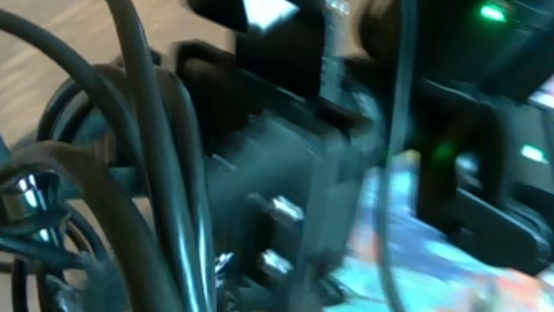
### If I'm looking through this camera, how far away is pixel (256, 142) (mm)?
157

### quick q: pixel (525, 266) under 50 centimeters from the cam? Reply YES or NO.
YES

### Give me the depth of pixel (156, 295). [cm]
6.8

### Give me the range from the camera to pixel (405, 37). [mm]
206

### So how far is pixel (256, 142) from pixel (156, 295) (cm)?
9.2

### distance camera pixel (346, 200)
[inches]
6.9

